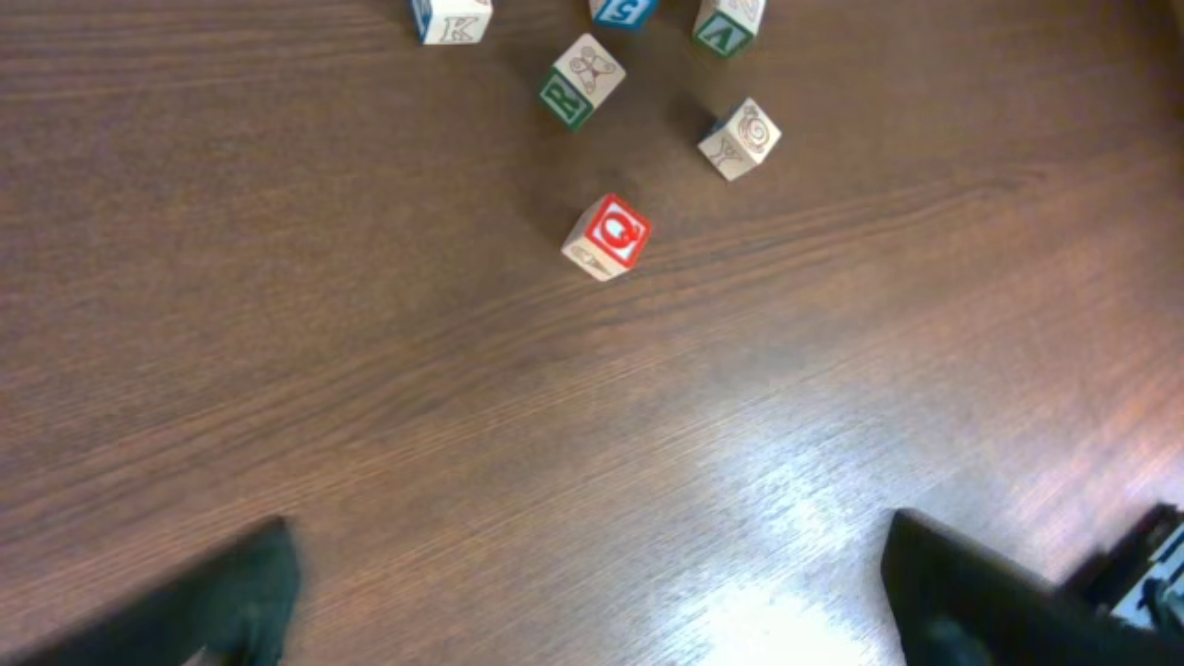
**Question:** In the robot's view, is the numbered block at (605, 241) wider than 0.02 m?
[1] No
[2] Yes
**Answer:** [2]

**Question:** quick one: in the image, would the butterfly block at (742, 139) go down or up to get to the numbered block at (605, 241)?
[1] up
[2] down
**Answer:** [2]

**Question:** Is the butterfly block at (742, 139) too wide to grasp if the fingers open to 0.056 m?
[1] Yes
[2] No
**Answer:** [2]

